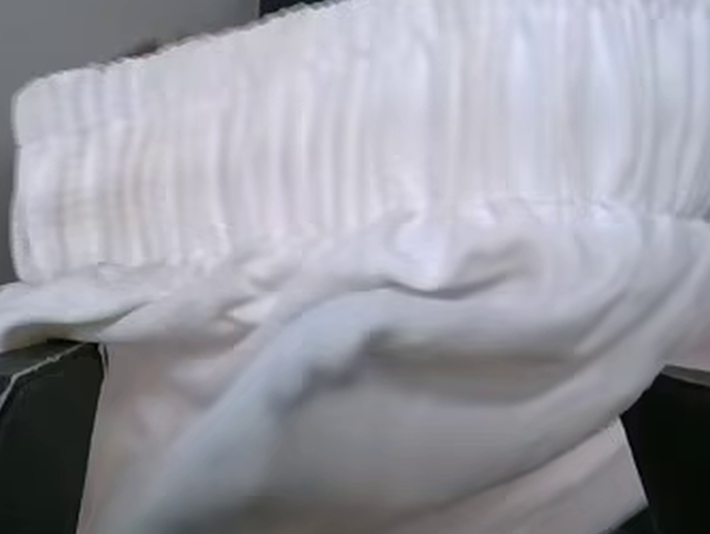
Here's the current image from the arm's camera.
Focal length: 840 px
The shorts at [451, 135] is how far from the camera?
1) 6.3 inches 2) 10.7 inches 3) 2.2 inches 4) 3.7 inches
4
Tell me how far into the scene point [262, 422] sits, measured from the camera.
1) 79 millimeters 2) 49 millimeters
1
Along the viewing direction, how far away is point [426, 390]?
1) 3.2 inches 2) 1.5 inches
1
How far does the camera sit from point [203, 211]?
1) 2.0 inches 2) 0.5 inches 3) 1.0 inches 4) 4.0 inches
4
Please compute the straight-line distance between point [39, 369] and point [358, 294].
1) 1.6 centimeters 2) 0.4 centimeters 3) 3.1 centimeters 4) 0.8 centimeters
3
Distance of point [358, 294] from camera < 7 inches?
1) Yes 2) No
1
